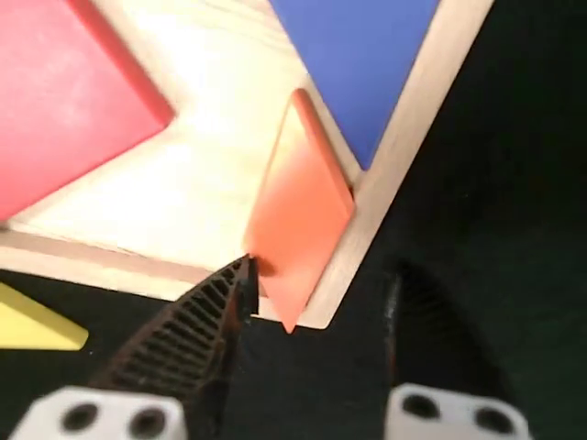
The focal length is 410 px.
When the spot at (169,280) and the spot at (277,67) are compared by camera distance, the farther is the spot at (169,280).
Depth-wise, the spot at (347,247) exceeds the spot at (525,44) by 2.6 cm.
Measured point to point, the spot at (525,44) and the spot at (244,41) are 6.6 cm apart.
